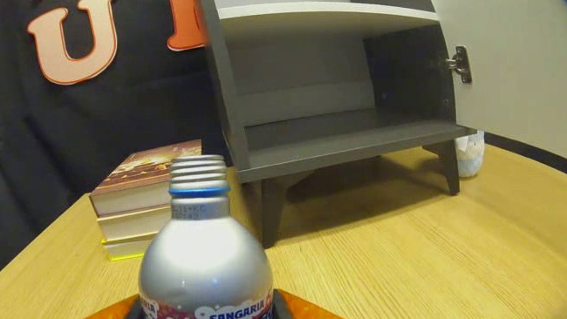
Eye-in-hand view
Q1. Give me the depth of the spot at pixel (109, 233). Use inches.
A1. Approx. 13.6in.

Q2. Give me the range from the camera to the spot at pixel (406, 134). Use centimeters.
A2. Approx. 38.0cm.

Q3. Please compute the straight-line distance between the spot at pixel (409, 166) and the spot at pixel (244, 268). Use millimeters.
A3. Approx. 577mm.

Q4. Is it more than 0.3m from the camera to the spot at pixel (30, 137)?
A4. Yes.

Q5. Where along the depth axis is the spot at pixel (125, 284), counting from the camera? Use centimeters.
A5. Approx. 29.4cm.

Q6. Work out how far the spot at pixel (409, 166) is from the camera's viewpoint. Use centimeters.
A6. Approx. 59.3cm.

